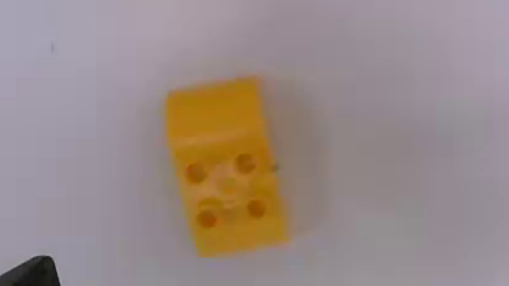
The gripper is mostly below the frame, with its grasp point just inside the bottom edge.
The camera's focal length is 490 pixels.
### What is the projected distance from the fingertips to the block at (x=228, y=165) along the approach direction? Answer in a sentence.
Depth-wise, along the approach, the block at (x=228, y=165) lies in front of the fingers by 5.8 centimetres.

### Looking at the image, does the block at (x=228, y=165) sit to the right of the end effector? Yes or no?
No.

